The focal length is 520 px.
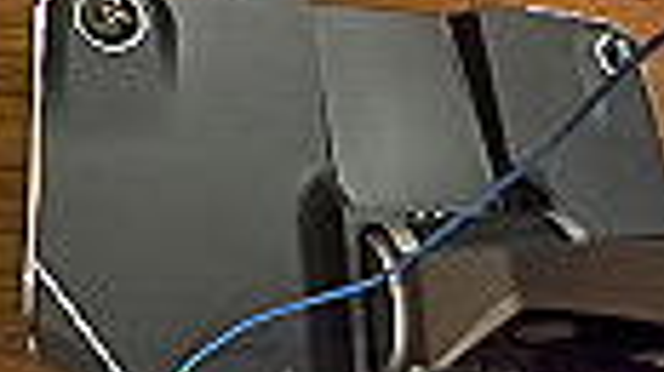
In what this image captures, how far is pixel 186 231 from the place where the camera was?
40.7 centimetres

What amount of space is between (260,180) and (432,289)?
17.4 cm

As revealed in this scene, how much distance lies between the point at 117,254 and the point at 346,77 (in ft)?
0.877

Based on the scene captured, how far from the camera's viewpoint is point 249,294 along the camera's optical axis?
15.83 inches

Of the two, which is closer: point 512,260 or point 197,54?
point 512,260

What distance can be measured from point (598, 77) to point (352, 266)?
15.79 inches

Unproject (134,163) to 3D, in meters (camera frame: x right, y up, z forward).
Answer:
(-0.152, 0.018, 0.412)

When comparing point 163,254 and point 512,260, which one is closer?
point 512,260

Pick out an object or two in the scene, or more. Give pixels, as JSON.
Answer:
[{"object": "thin blue cable", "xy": [317, 300]}]

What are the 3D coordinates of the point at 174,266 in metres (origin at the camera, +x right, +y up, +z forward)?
(-0.117, -0.060, 0.398)

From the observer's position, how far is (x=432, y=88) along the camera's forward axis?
55.4cm

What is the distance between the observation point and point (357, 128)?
19.87 inches

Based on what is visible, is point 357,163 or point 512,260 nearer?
point 512,260

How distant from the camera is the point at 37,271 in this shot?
0.373 m

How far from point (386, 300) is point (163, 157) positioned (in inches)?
8.16

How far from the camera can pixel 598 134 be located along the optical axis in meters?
0.570

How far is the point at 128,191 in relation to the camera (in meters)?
0.406

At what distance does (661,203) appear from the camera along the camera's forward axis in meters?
0.590
